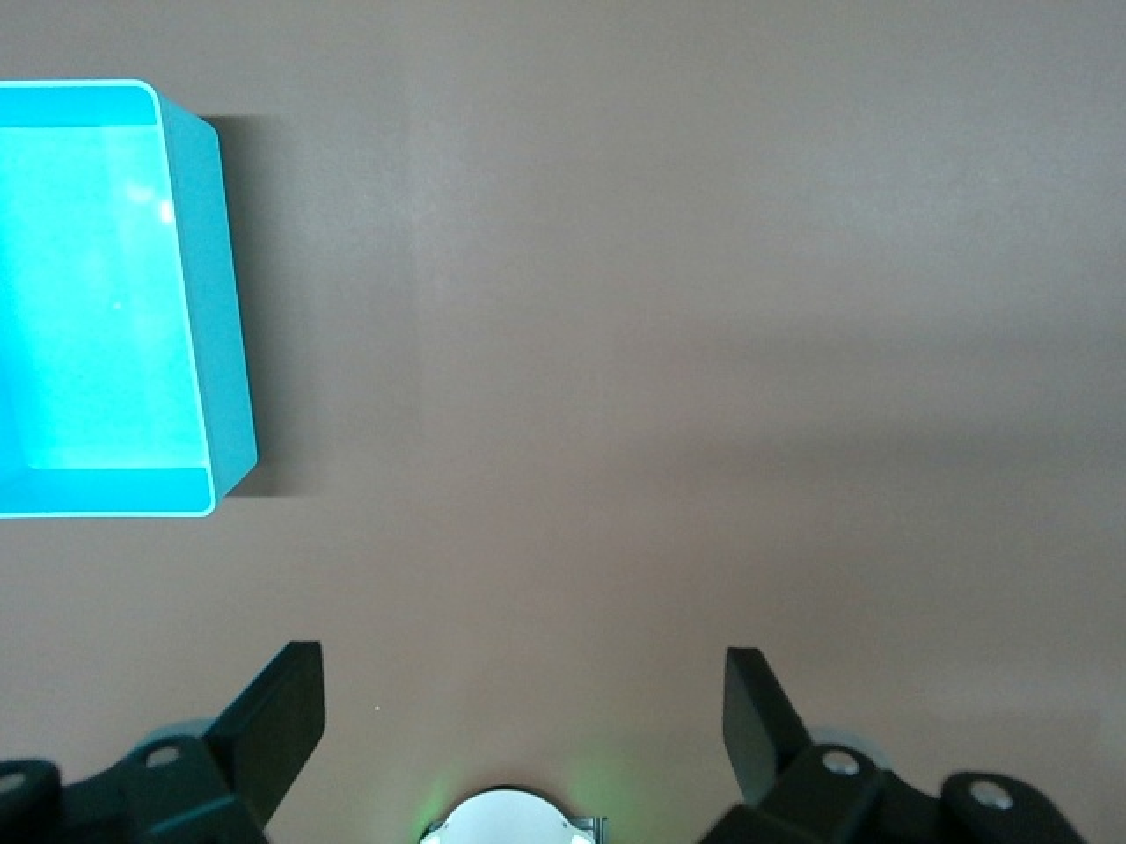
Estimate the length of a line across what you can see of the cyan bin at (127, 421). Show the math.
Real size ≈ 32.6 cm
Opposite edges: (128, 81), (128, 516)
Apparent size = 516 − 81 = 435 px
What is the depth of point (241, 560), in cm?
65.9
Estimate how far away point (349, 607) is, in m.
0.67
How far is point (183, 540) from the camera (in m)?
0.65
